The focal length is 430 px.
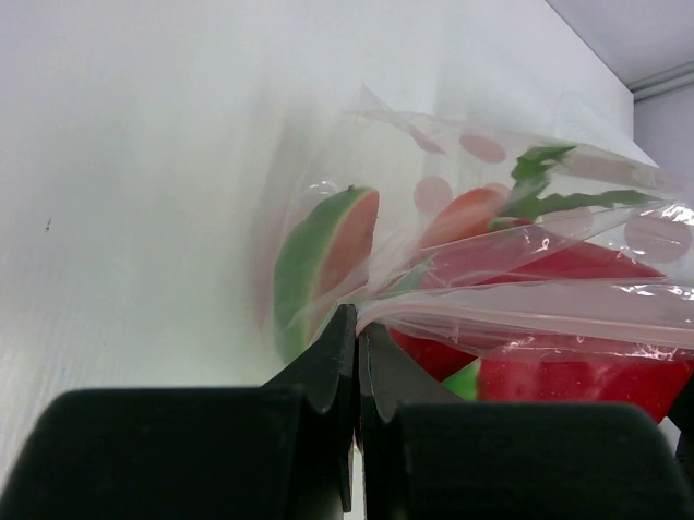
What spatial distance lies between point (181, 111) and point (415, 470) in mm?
275

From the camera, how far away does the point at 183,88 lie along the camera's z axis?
0.26 meters

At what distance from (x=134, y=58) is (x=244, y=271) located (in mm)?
141

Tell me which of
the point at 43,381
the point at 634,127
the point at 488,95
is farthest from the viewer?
the point at 634,127

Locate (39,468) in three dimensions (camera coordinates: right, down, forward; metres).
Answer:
(-0.023, 0.015, 0.031)

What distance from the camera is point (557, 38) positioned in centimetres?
56.5

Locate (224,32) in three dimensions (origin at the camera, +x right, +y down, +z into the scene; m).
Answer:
(-0.081, -0.151, 0.281)

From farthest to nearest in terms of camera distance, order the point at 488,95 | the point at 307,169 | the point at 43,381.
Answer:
the point at 488,95 > the point at 307,169 > the point at 43,381

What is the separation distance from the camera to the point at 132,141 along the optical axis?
0.24 m

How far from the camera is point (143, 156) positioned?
246 millimetres

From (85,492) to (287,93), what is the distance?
1.017ft

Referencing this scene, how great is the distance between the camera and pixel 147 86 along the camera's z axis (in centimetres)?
25.0

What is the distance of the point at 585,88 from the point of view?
0.60m

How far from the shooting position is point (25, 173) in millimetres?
213

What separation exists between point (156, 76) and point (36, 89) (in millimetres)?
62

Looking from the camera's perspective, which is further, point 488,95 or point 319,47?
point 488,95

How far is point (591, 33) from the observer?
62.5 cm

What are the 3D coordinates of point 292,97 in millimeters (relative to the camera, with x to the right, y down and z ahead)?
(-39, -118, 309)

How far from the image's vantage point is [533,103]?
0.51m

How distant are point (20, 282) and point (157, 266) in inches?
2.51

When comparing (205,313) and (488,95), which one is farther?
(488,95)

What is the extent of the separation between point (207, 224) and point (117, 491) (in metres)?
0.25

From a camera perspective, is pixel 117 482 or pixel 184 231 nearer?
pixel 117 482
